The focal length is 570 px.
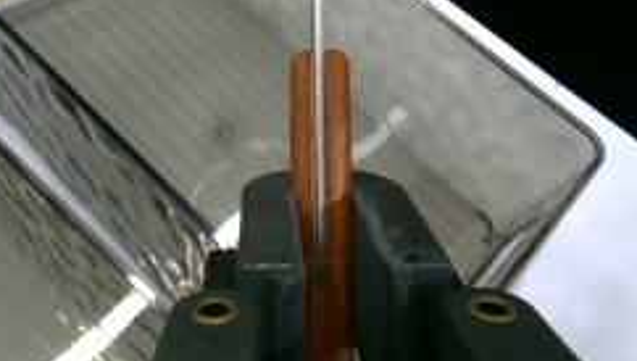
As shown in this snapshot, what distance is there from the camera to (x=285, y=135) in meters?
0.289

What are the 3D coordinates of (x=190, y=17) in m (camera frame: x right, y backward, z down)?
(-0.072, -0.316, -0.092)

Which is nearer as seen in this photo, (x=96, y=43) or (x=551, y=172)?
(x=551, y=172)

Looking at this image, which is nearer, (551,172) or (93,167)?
(93,167)

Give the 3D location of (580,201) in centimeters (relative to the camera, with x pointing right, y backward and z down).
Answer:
(14.6, -33.1, 1.2)

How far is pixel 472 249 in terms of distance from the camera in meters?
0.289

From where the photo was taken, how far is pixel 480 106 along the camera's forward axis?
270 millimetres

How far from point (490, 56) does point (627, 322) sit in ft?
0.504

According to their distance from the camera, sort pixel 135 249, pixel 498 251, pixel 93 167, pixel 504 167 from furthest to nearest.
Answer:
1. pixel 504 167
2. pixel 498 251
3. pixel 135 249
4. pixel 93 167

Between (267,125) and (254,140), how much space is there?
1.3 cm

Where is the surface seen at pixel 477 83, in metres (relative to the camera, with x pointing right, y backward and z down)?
(0.071, -0.264, -0.044)

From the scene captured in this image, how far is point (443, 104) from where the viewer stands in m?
0.282

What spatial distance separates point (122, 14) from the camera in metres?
0.303

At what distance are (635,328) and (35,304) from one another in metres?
0.280

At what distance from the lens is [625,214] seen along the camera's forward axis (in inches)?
13.21

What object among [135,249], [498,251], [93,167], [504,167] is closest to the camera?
[93,167]

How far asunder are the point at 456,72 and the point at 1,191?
0.201m

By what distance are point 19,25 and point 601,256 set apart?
32.6 cm

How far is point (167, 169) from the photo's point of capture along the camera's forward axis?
26.0cm

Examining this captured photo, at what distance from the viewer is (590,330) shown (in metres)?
0.287

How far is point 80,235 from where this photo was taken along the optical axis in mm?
164

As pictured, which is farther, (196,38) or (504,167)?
(196,38)

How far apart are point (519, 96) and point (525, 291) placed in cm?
9.7
